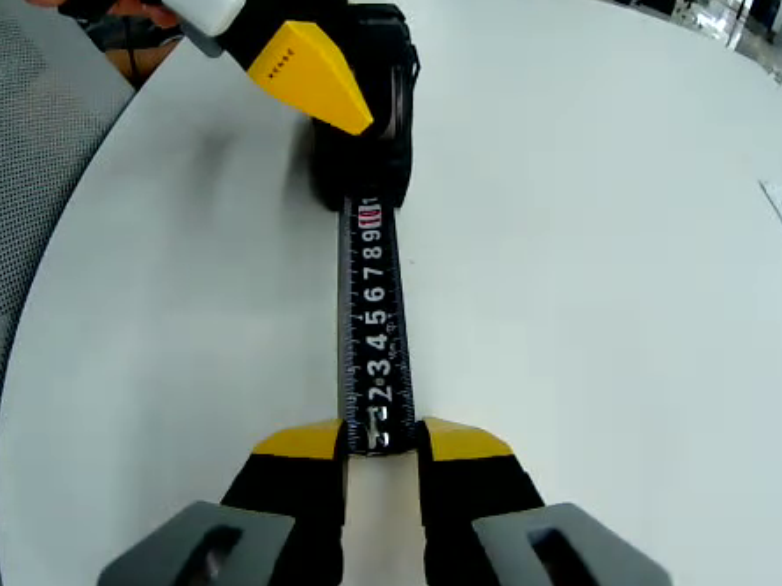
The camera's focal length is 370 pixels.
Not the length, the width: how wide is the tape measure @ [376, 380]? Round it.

2 cm

